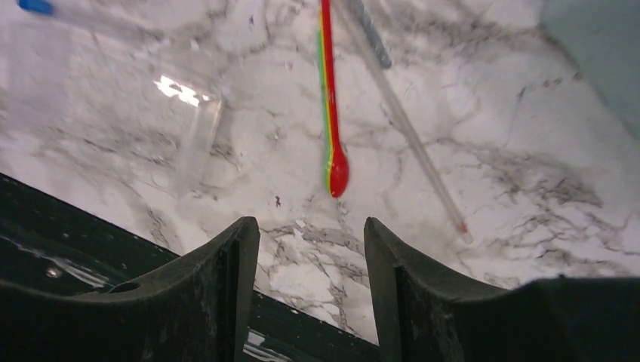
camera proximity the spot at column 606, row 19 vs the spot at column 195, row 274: the spot at column 195, row 274
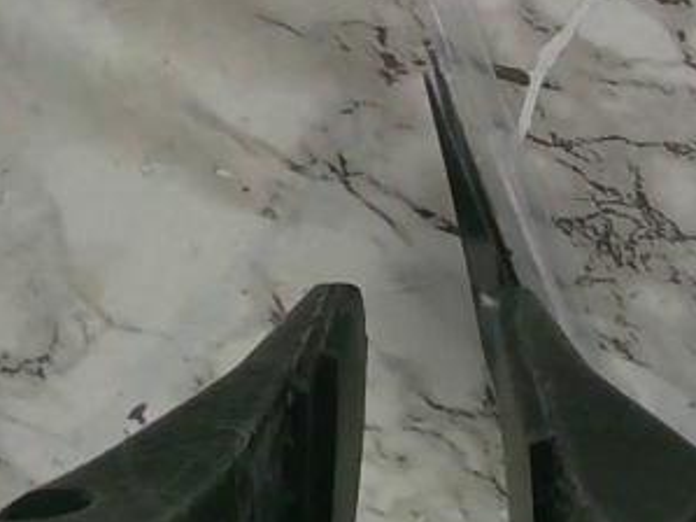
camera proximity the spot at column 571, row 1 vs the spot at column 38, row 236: the spot at column 571, row 1
